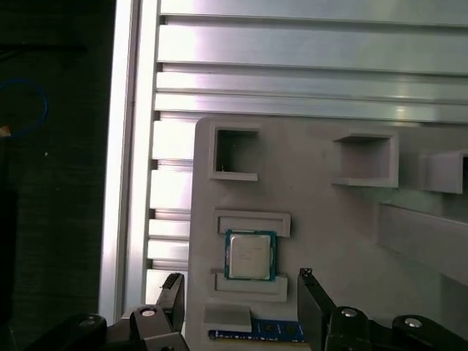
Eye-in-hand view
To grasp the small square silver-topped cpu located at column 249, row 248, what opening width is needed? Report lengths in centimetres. 3.5 centimetres
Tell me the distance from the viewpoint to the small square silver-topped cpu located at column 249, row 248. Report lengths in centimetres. 24.2 centimetres
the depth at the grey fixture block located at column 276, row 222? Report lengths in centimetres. 24.6 centimetres
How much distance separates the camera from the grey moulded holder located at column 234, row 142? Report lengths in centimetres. 26.0 centimetres
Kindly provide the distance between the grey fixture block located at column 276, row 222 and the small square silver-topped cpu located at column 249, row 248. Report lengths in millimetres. 28 millimetres
